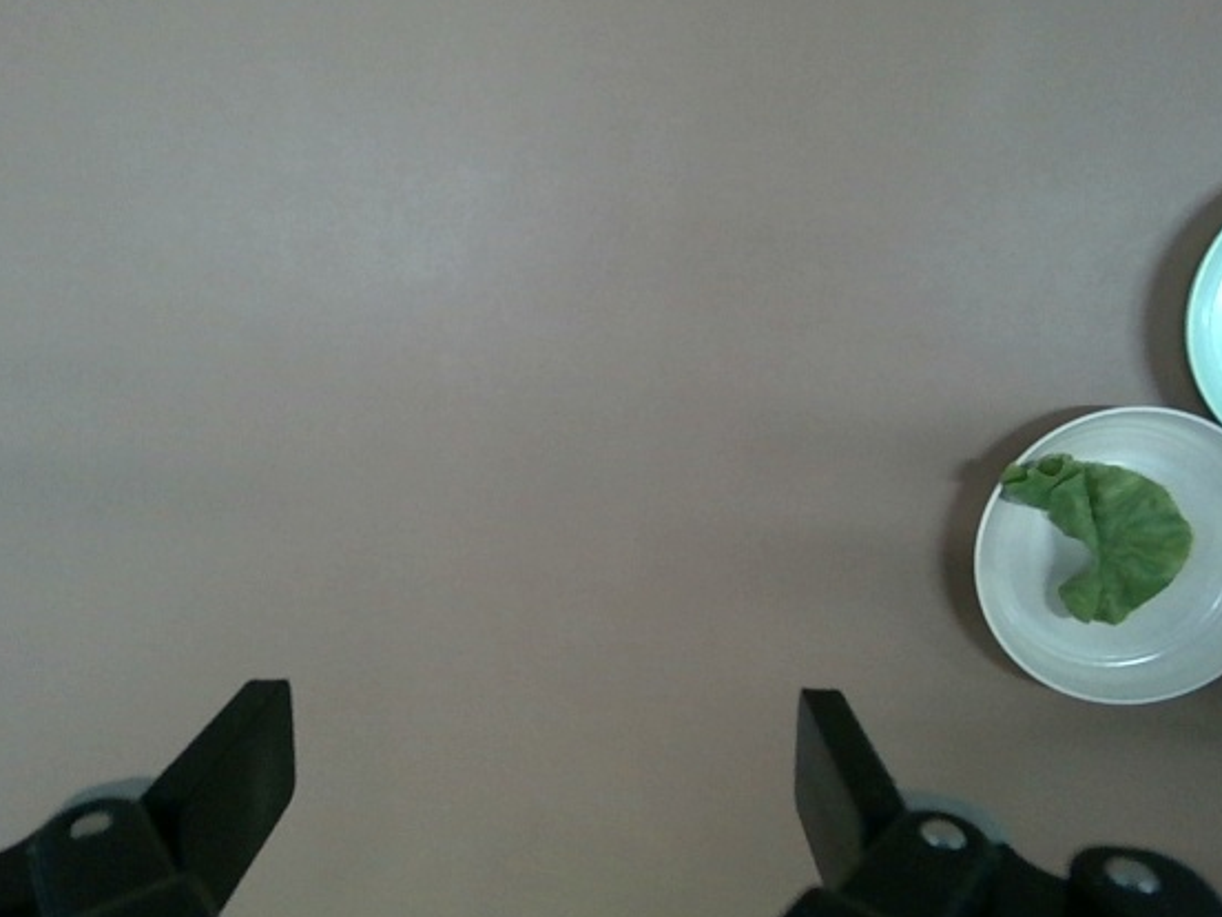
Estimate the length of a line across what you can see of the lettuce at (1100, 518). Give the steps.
True size ≈ 11.1 cm
Opposite edges: (1066, 455), (1146, 601)
Apparent size = sqrt((1146 - 1066)^2 + (601 - 455)^2) = 166 px
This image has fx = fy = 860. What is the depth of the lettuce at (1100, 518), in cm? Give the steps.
Distance = focal length * true size / apparent size = 860 * 11.1 / 166 = 57.5 cm
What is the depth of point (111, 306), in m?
0.610
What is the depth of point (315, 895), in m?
0.649
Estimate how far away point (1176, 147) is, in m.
0.547
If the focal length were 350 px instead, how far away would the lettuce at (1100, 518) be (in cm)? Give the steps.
Distance = focal length * true size / apparent size = 350 * 11.1 / 166 = 23.4 cm
